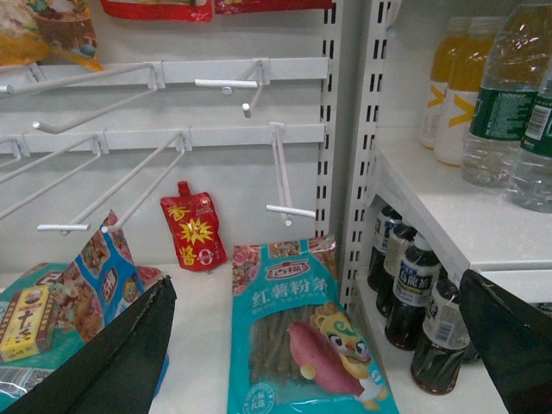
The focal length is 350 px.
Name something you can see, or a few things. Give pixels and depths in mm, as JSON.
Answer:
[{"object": "teal noodle packet", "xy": [297, 331], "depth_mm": 480}]

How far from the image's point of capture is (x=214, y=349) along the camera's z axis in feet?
1.68

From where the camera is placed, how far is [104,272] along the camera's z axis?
1.260ft

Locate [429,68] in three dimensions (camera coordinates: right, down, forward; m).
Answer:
(0.230, -0.234, 0.540)

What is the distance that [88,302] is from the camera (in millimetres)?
345

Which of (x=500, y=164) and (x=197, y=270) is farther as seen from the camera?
(x=197, y=270)

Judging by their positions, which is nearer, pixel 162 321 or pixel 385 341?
pixel 162 321

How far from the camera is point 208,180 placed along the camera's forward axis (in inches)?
23.94

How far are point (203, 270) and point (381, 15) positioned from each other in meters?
0.52

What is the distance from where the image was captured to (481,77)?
42.6cm

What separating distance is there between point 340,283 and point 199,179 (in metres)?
0.38

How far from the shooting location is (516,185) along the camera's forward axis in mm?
378

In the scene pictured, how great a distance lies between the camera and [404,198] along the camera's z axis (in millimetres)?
445

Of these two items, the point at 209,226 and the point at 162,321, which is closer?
the point at 162,321

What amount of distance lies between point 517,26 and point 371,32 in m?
0.21

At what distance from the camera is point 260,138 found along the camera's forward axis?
55.3 centimetres

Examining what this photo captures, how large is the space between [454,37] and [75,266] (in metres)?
0.54

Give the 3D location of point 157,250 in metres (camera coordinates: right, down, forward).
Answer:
(-0.244, 0.065, 0.674)
